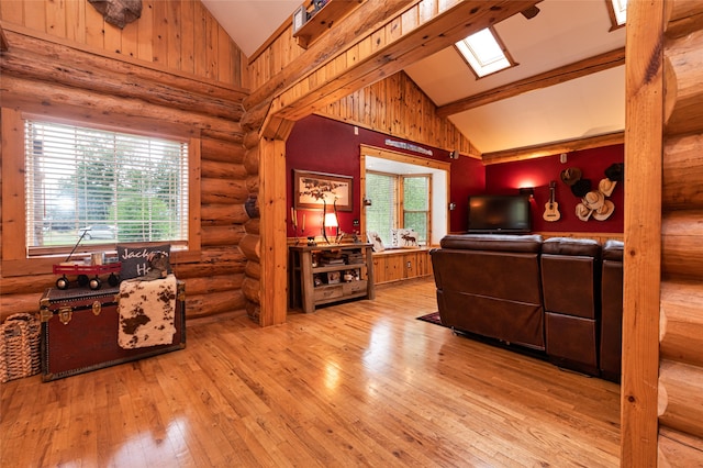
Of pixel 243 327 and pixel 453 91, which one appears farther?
pixel 453 91

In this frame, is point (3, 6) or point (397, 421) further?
point (3, 6)

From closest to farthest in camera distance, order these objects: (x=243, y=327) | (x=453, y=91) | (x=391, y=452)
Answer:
(x=391, y=452) → (x=243, y=327) → (x=453, y=91)

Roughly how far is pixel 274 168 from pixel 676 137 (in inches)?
128

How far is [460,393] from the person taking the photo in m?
2.11

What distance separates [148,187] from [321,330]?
2435mm

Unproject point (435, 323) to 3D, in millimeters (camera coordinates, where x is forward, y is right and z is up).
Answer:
(3553, 965, -1028)

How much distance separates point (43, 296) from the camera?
2.46 meters

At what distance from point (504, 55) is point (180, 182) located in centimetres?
535

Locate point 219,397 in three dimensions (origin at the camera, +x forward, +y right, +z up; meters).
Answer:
(2.09, -0.89, -1.10)

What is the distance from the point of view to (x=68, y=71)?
2.83 meters

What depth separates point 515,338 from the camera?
2676mm

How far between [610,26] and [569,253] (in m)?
4.12

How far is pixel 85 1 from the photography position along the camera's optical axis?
296 cm

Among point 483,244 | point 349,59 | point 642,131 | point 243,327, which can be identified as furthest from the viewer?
point 243,327

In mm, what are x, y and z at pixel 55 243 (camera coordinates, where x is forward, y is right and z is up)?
(2828, -2705, -85)

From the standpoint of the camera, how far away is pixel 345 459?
5.01 feet

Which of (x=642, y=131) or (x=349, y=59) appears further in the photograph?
(x=349, y=59)

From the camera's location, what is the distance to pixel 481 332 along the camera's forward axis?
2.89 metres

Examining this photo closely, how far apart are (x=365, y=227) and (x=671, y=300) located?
4.37m

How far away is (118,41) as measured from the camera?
122 inches

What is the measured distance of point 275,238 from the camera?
3561mm

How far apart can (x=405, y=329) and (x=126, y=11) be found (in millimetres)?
4357
